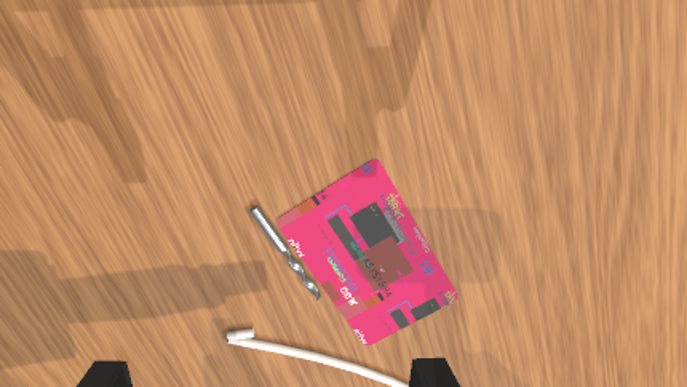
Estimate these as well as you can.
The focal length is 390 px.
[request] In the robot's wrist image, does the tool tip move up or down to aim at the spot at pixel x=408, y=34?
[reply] Up
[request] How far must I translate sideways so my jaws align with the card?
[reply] Right 4.2 cm
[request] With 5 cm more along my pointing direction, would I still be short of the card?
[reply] Yes
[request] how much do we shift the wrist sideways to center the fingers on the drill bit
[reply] Right 0.2 cm
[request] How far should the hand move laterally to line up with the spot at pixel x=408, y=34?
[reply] Right 5.1 cm
